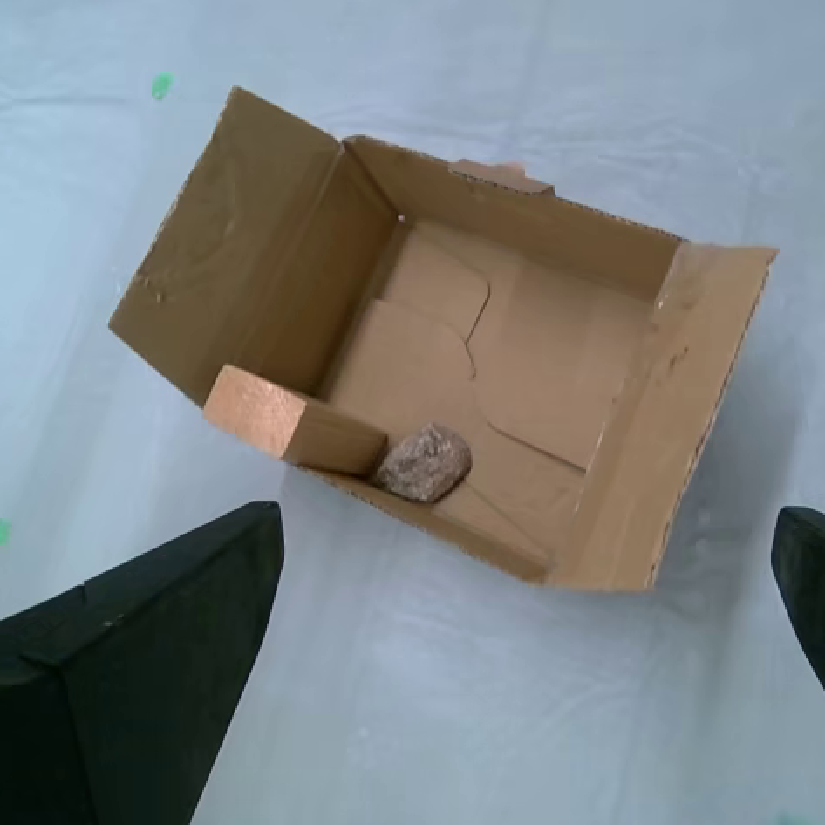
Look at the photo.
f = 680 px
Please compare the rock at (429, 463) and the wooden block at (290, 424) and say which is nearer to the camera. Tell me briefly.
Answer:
The wooden block, by the look of it.
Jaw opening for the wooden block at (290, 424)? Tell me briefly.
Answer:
roughly 37 mm
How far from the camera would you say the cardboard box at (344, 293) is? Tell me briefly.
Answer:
Roughly 504 mm.
